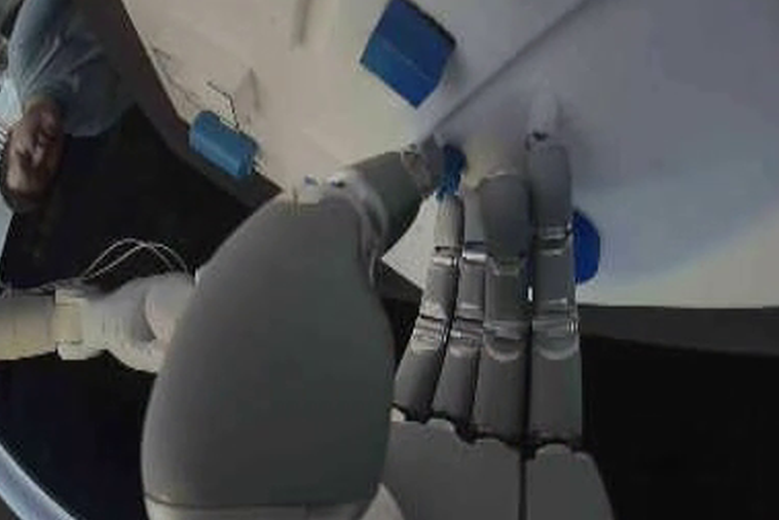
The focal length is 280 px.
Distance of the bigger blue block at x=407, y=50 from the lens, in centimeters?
~6.5 centimeters

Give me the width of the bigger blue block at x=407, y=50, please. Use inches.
~0.8 inches

